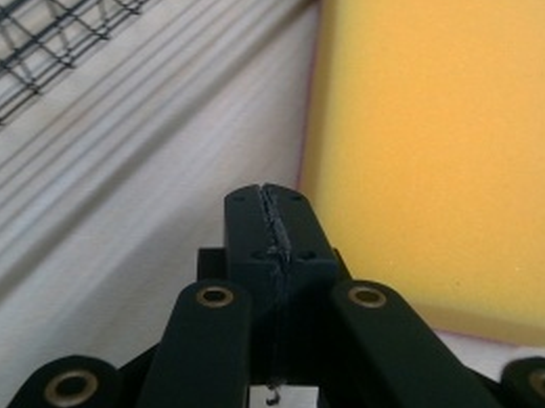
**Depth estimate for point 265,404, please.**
About 0.103 m.

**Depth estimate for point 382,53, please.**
About 0.117 m.

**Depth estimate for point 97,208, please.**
About 0.122 m.

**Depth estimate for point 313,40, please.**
About 0.148 m.

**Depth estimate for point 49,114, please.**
About 0.126 m.

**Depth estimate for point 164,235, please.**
About 0.123 m.

